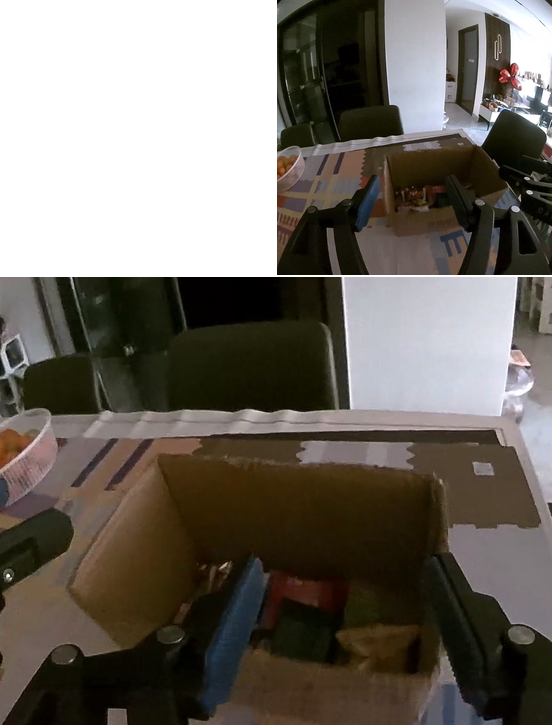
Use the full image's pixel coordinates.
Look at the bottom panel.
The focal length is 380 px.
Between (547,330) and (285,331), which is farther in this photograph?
(547,330)

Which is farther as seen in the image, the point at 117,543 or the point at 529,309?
the point at 529,309

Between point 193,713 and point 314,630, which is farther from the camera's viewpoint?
point 314,630

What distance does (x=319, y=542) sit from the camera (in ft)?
1.06

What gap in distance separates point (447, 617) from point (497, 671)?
0.03m

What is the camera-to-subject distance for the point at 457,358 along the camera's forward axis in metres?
1.18

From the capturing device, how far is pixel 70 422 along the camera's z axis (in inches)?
31.20

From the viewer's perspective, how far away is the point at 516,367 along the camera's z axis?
1.58 meters

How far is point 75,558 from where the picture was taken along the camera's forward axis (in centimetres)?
46.7

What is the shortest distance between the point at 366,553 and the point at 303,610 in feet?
0.24

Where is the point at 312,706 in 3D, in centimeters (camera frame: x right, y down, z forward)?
(1.8, 13.4, 22.4)

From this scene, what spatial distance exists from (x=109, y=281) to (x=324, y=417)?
1.56 metres

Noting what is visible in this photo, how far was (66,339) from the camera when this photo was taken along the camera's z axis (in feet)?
5.74

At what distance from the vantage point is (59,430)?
30.59 inches

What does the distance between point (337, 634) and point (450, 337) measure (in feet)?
3.98

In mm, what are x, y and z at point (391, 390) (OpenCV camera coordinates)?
(431, -418, 1352)

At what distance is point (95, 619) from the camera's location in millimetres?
246
